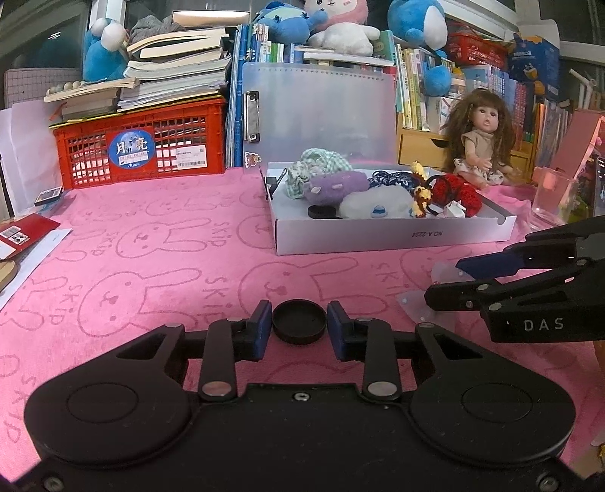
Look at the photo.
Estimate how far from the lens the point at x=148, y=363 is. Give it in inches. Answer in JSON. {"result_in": 2.5}
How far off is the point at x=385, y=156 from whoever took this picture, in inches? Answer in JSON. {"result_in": 21.9}
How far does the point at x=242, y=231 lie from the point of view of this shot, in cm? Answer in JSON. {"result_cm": 29.3}
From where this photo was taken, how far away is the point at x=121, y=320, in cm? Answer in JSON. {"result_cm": 16.5}
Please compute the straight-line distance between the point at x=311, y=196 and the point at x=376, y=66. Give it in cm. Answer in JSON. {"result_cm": 40.8}
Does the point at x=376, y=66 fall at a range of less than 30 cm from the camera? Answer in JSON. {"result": false}
